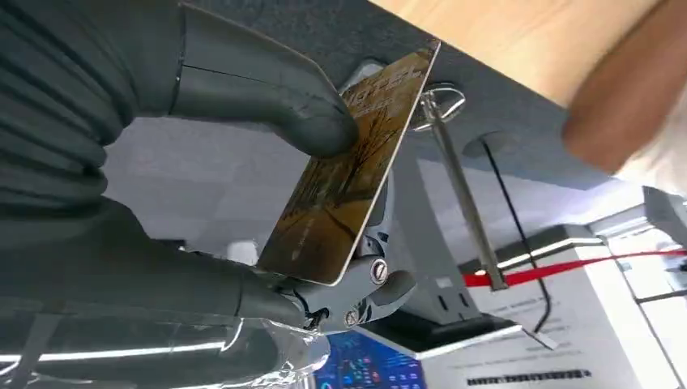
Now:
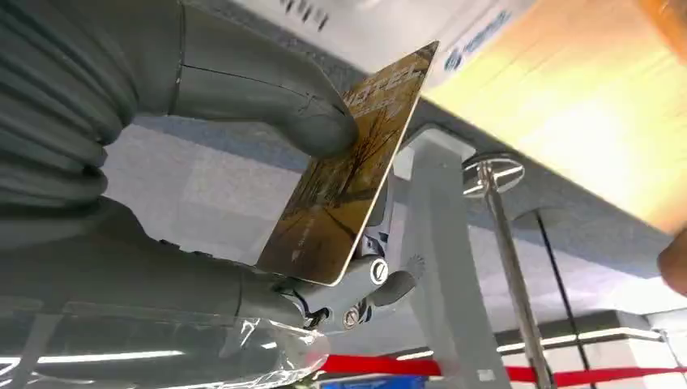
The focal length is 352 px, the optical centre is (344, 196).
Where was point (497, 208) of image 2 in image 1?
[444, 140]
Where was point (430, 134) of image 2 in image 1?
[369, 69]
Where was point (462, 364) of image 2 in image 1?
[421, 276]
